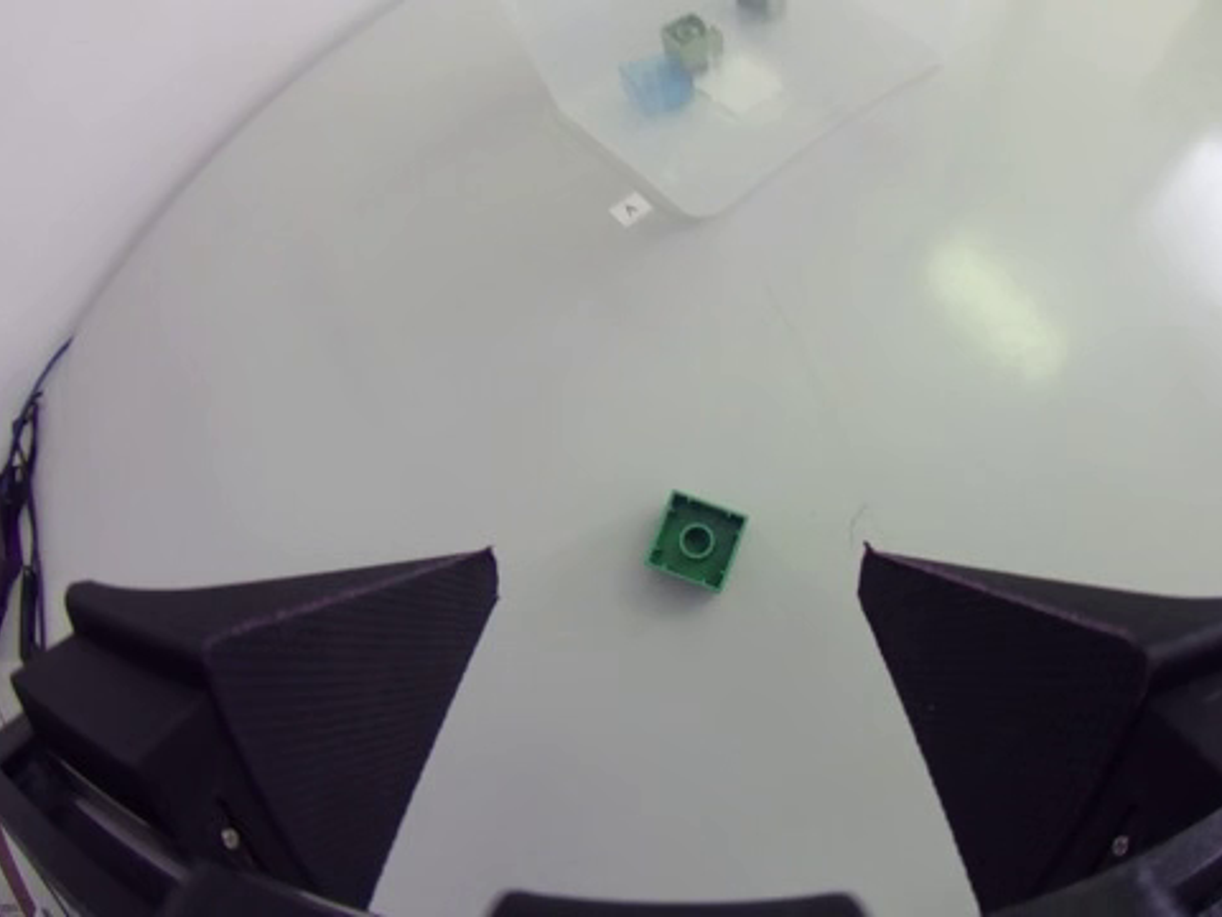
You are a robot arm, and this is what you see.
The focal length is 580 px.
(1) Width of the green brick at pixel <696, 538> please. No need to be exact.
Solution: I'd estimate 31mm.
